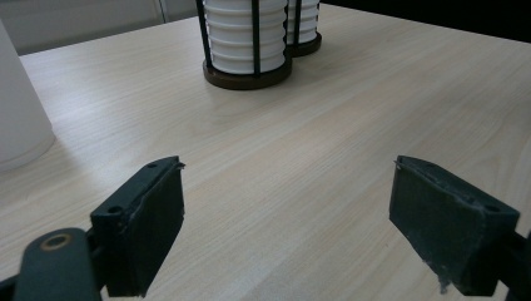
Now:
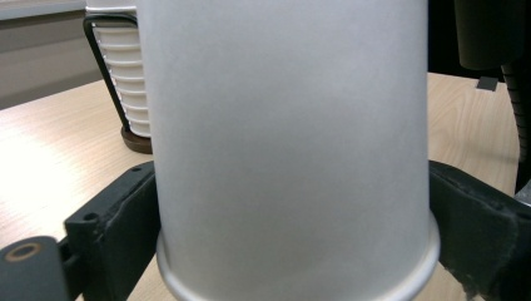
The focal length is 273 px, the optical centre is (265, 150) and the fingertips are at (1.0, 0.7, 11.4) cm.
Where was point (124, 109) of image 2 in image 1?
[210, 45]
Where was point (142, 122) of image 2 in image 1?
[230, 57]
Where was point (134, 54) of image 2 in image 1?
out of view
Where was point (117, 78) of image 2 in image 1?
[210, 9]
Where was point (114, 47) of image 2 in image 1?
out of view
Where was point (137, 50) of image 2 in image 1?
out of view
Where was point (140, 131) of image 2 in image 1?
[225, 66]
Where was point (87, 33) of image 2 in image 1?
out of view
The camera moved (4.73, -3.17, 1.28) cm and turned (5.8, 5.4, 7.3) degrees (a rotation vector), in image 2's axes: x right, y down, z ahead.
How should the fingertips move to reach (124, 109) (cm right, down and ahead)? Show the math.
Same point in image 1: (210, 45)
Lens distortion: small
With the camera's turn undone = (210, 45) rotated by (-5.8, -5.4, -7.3) degrees = (174, 83)
Disparity in x = 174 - 124 = 50 px
Pixels from centre = 174 - 265 = -91 px
Depth = (focal length * move right - pixels from centre * move ahead) / disparity = (273 * 4.73 - (-91) * 1.28) / 50 = (1291.29 - (-116.48)) / 50 = 1407.77 / 50 = 28.2 cm
Right of the camera = (x - centre x) * depth / focal length = (124 - 265) * 28.2 / 273 = -14.6 cm
Down from the camera = (y - centre y) * depth / focal length = (109 - 150) * 28.2 / 273 = -4.2 cm
Offset = (right, down, depth) - fingertips = (-14.6, -4.2, 28.2) - (1.0, 0.7, 11.4) = (-15.6, -4.9, 16.8) cm
Would the fingertips close on that exact spot? no
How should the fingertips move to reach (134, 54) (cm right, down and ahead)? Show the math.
Same point in image 1: out of view, so can't triangulate
Estimated depth: about 23.6 cm
Right of the camera = (x - centre x) * depth / focal length = (134 - 265) * 23.6 / 273 = -11.3 cm
Down from the camera = (y - centre y) * depth / focal length = (54 - 150) * 23.6 / 273 = -8.3 cm
Offset = (right, down, depth) - fingertips = (-11.3, -8.3, 23.6) - (1.0, 0.7, 11.4) = (-12.3, -9.0, 12.2) cm
Would the fingertips close on that exact spot? no
